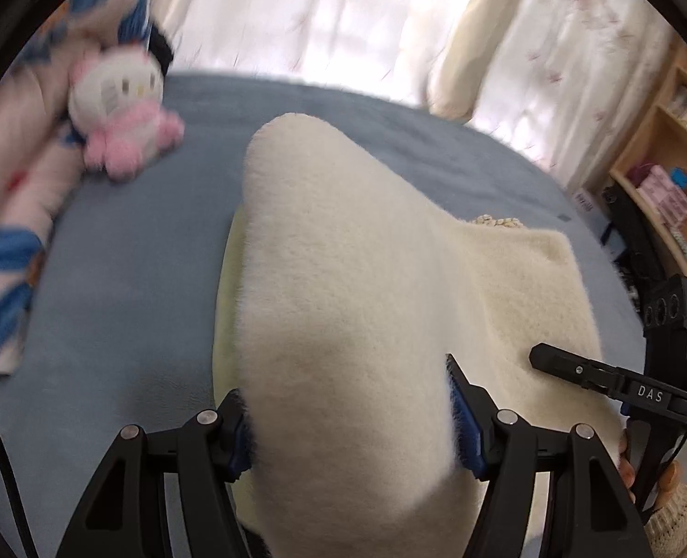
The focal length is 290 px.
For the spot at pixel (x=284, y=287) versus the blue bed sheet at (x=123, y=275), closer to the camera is the spot at pixel (x=284, y=287).
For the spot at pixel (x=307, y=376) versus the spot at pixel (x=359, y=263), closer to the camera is the spot at pixel (x=307, y=376).
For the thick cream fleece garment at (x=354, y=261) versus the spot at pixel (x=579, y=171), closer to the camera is the thick cream fleece garment at (x=354, y=261).
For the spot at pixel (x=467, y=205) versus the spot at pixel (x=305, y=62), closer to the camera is the spot at pixel (x=467, y=205).
